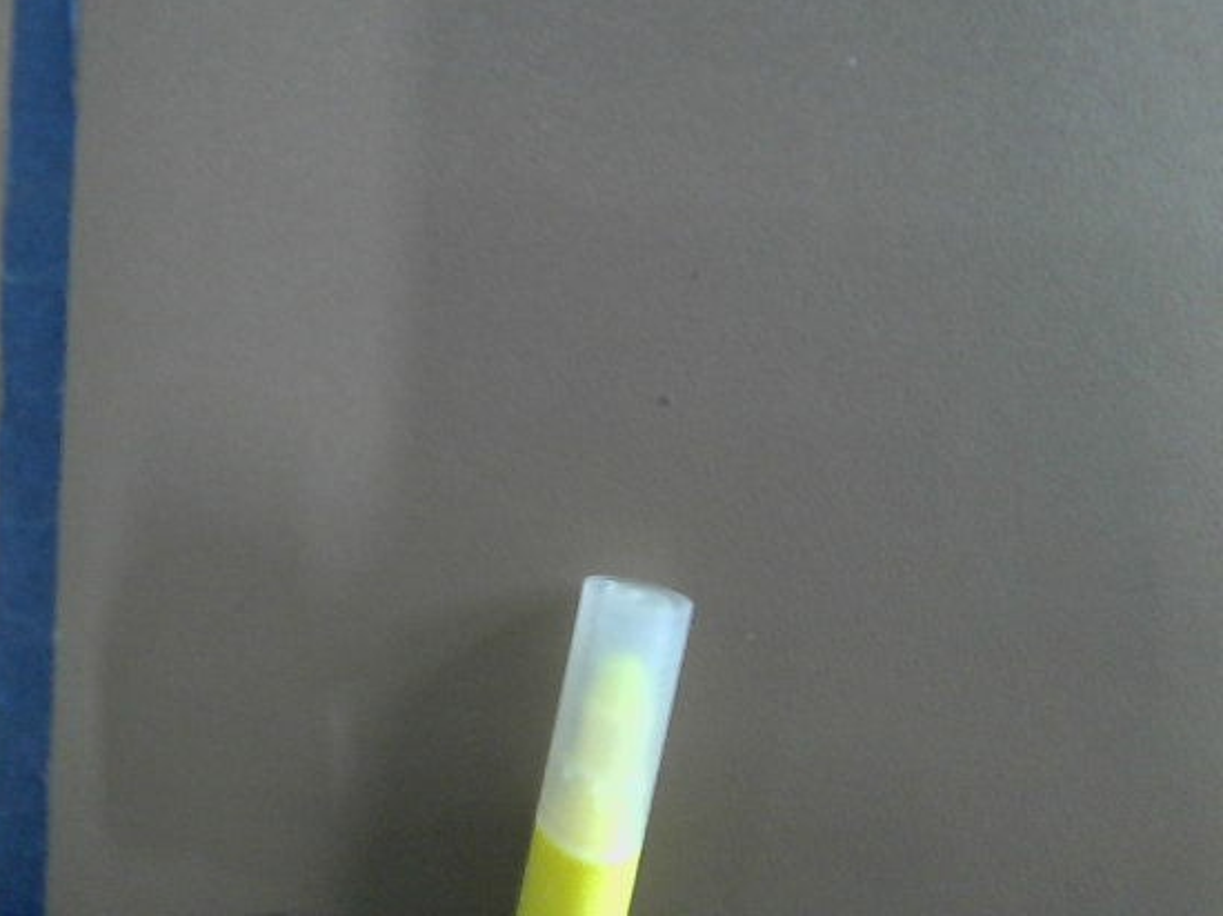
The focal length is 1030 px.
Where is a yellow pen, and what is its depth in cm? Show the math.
Position in the image: (605, 772)
Endpoints: (550, 743), (659, 766)
Size in the image = sqrt((659 - 550)^2 + (766 - 743)^2) = 111 px
Actual size: about 1.6 cm
Depth = focal length * actual size / size in the image = 1030 * 1.6 / 111 = 14.8 cm
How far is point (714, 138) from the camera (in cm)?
15.1
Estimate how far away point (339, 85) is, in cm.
15.1
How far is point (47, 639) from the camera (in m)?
0.15
